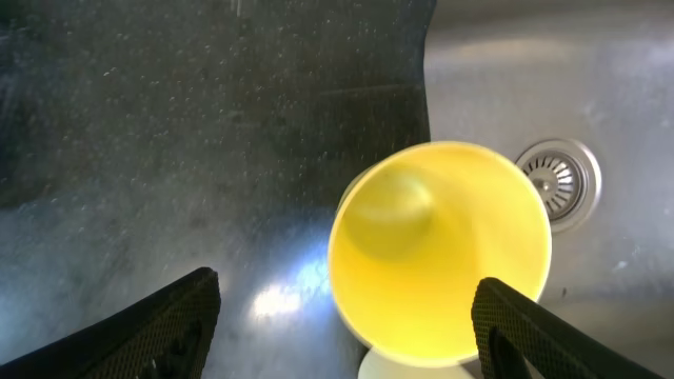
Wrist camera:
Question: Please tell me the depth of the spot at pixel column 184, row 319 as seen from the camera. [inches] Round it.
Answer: 3 in

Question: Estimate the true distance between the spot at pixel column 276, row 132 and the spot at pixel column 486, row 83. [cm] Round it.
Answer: 13 cm

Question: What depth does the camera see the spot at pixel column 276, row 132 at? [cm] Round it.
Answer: 19 cm

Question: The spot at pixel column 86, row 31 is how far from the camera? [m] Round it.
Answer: 0.17 m

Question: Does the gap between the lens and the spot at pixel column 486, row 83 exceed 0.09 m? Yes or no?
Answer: yes

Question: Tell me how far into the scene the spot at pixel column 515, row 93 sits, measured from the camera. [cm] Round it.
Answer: 21 cm

